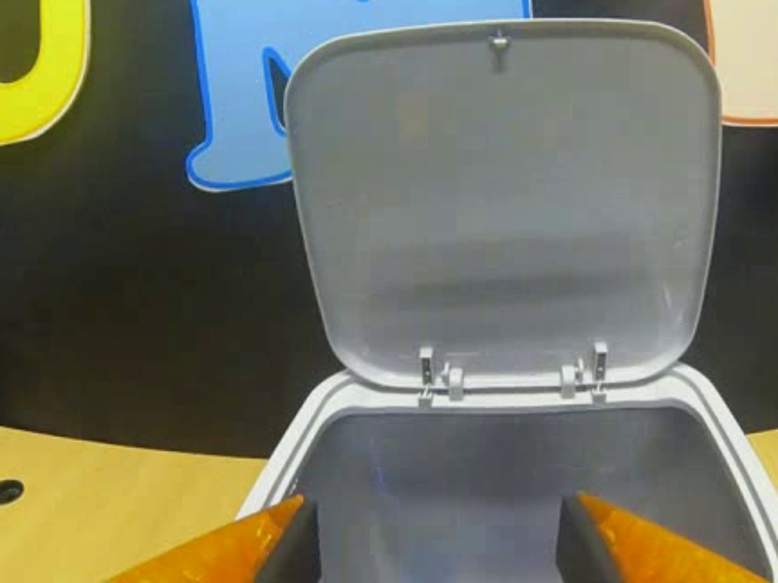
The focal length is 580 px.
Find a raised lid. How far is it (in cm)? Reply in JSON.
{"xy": [500, 197], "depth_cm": 25.7}
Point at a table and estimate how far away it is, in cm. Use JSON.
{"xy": [96, 504], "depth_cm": 50.0}
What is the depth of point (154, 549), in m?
0.45
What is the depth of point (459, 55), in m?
0.22
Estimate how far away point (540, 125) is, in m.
0.24
